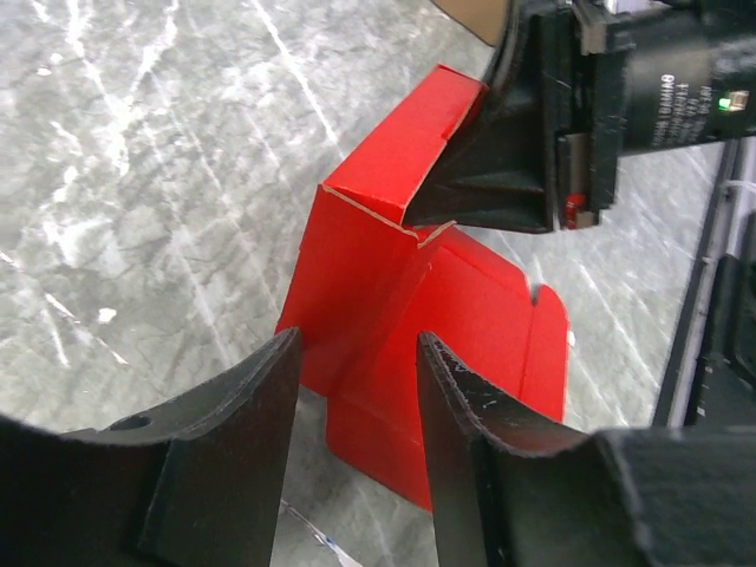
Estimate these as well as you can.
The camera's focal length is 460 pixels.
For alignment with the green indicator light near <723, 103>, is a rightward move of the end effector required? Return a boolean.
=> true
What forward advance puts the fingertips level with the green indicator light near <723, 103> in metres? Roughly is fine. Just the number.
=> 0.08
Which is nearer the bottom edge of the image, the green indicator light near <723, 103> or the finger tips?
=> the finger tips
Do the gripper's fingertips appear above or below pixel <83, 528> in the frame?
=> above
